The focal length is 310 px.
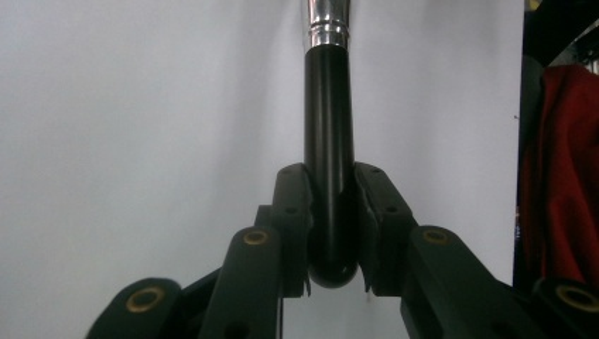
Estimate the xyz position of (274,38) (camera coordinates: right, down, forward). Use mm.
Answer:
(-14, -74, 172)

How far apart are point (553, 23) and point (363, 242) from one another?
47.8cm

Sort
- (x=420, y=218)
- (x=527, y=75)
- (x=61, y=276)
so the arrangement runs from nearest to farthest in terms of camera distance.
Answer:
(x=61, y=276) → (x=420, y=218) → (x=527, y=75)

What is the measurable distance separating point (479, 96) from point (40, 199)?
22.9 cm

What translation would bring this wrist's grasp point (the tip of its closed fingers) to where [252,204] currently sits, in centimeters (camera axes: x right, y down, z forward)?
(-3.1, 0.8, 2.6)

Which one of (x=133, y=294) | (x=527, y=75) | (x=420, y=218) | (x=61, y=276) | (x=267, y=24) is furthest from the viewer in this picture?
(x=527, y=75)

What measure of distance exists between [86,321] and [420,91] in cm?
19.2

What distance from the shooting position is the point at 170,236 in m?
0.130

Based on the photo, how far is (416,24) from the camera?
193 mm

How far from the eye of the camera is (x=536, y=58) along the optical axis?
0.434 meters

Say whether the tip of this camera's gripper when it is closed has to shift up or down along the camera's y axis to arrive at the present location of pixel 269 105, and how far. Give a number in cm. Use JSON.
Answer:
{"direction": "up", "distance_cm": 4.0}

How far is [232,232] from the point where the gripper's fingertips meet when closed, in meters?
0.049

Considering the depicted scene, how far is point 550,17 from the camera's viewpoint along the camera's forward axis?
38.4 centimetres

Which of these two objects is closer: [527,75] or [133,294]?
[133,294]

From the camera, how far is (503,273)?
147 mm

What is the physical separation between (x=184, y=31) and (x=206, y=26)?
0.013 m

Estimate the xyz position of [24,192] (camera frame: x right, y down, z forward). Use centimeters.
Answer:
(-11.4, 1.0, 12.6)

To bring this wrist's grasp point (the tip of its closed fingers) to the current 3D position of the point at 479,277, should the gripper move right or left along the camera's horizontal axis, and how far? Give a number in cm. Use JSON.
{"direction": "right", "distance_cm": 2.4}

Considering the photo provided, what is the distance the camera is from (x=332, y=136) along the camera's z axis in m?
0.086

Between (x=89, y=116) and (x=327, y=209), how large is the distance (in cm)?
12.4

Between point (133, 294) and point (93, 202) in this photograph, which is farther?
point (93, 202)

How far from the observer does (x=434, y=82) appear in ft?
0.590

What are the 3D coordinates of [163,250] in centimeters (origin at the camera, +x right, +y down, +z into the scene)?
(-5.7, 3.4, 12.7)

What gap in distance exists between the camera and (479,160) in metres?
0.167

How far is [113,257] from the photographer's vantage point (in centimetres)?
12.4

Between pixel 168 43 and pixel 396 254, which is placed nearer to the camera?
pixel 396 254

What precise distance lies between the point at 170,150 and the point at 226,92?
4.1 cm
